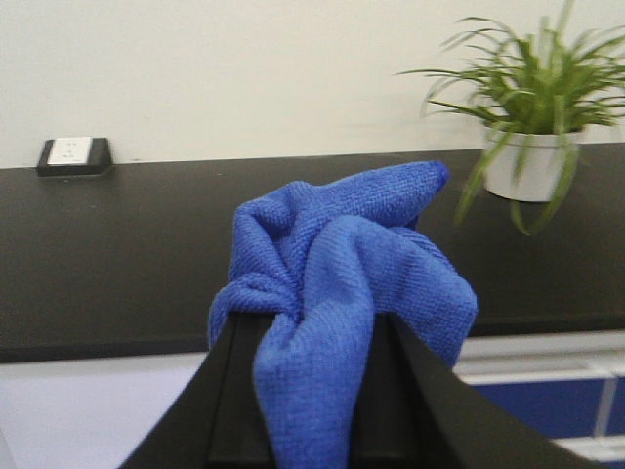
Q: Determine whether the spot at pixel (x=64, y=142) or the spot at pixel (x=20, y=340) is closer to the camera.
A: spot at pixel (x=20, y=340)
Q: Determine whether the spot at pixel (x=289, y=162) or the spot at pixel (x=279, y=301) is closer to the camera.
A: spot at pixel (x=279, y=301)
Q: Determine whether the spot at pixel (x=296, y=193) or the spot at pixel (x=182, y=177) is closer to the camera.
A: spot at pixel (x=296, y=193)
Q: Find the distance between the spot at pixel (x=289, y=162) and the spot at pixel (x=279, y=301). Answer in centimeters.
A: 110.9
Q: Depth to the spot at pixel (x=266, y=133), please. Answer in centimeters.
A: 123.6
